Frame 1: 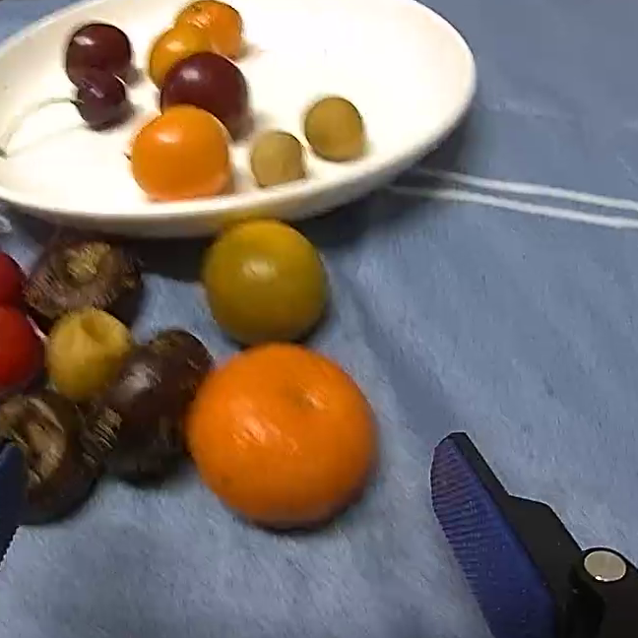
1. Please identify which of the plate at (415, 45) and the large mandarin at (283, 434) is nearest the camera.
The large mandarin, by the look of it.
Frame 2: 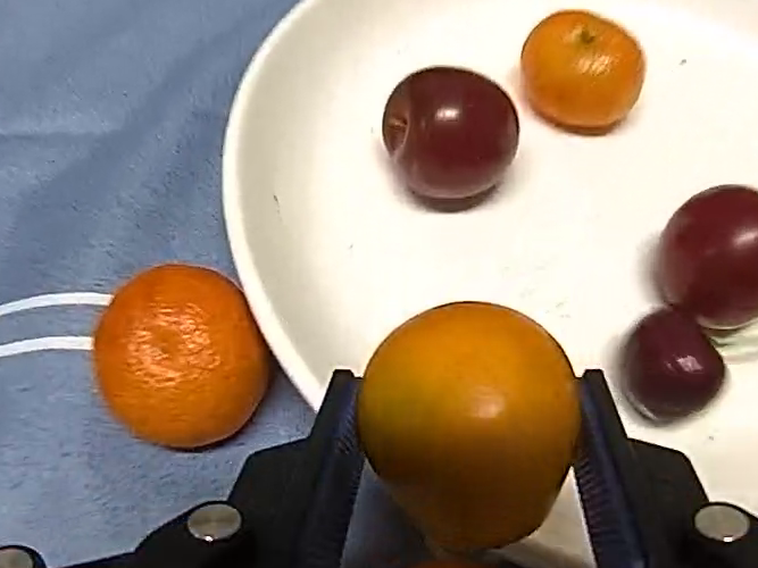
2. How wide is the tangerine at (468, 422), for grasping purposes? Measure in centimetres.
I'd put it at 3.6 cm.
